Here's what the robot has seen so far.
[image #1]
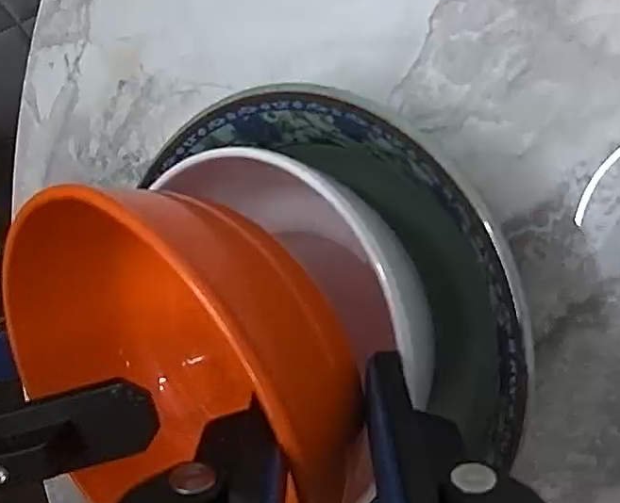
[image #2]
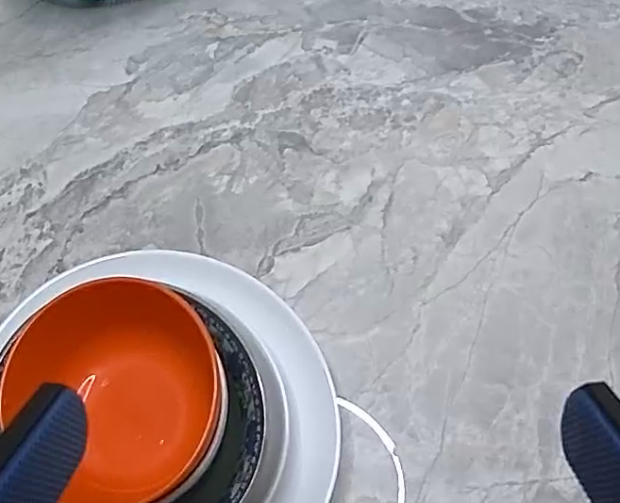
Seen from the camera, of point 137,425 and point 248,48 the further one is point 248,48.
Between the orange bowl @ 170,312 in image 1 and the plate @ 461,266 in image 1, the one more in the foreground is the plate.
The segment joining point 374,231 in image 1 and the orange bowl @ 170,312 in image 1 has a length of 7.0 centimeters.
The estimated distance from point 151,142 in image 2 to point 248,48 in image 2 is 13.0 centimeters.
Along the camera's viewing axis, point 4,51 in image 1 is 53.6 centimeters out.
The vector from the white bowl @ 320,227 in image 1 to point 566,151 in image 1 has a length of 7.7 centimeters.
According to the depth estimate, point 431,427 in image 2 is 31.6 centimeters from the camera.
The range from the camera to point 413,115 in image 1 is 18.7 centimeters.
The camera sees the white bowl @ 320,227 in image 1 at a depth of 16.6 centimeters.
